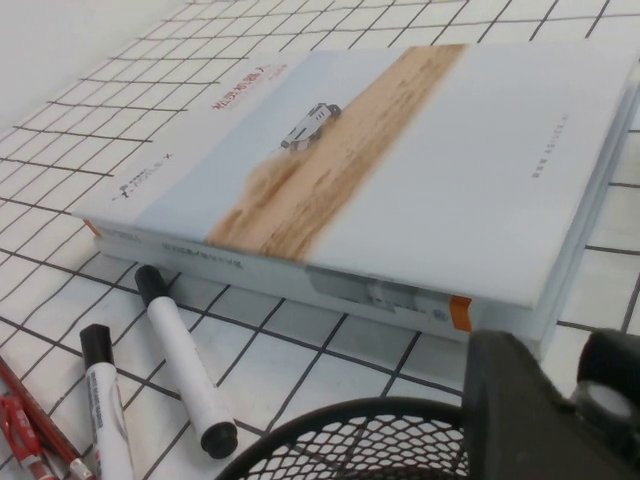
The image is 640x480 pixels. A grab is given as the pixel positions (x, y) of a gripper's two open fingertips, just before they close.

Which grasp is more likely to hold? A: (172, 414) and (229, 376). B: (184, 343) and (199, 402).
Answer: A

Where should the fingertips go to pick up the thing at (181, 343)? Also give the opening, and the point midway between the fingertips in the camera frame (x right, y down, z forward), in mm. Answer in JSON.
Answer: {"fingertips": [[148, 371], [215, 331]], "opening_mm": 38, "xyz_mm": [-67, 52, 308]}

